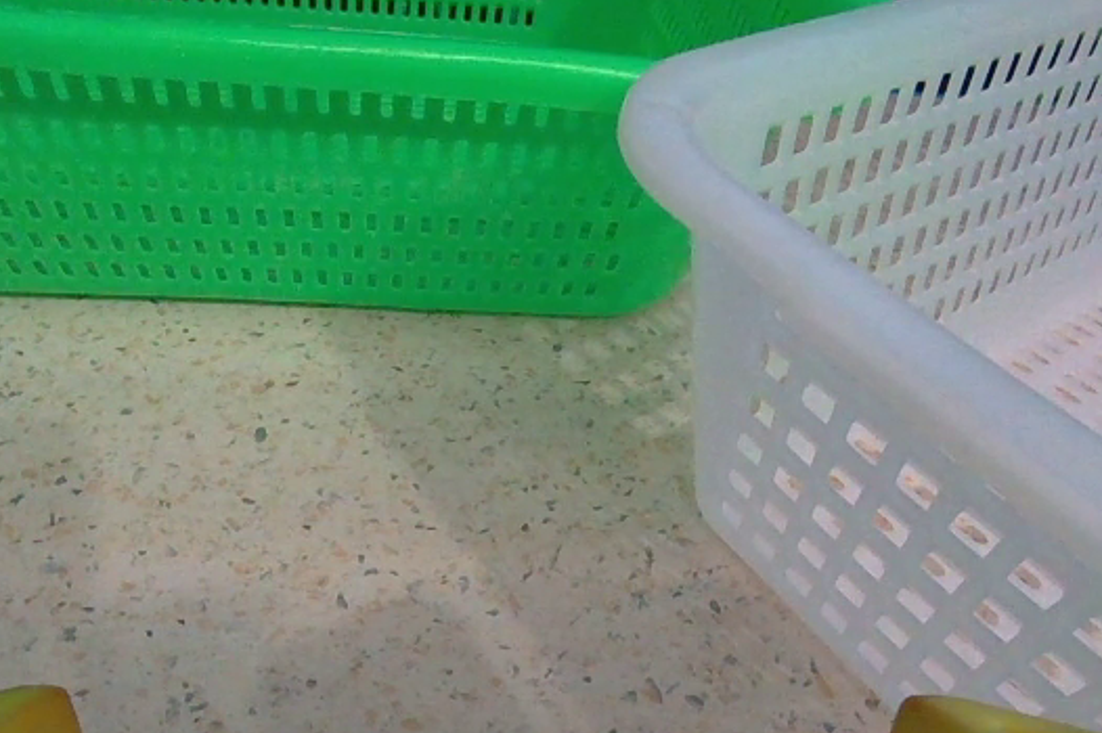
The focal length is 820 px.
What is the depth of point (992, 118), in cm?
21.3
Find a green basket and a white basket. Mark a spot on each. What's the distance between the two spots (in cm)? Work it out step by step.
Green basket: at (221, 172), depth ≈ 19.7 cm
White basket: at (847, 465), depth ≈ 14.3 cm
Difference in the image plane ≈ 14.4 cm
Depth difference = 19.7 - 14.3 = 5.4 cm
Total distance = √(difference in the image plane² + depth difference²) = √(14.4² + 5.4²) = 15.4 cm
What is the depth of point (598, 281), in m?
0.242
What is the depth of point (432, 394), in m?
0.237
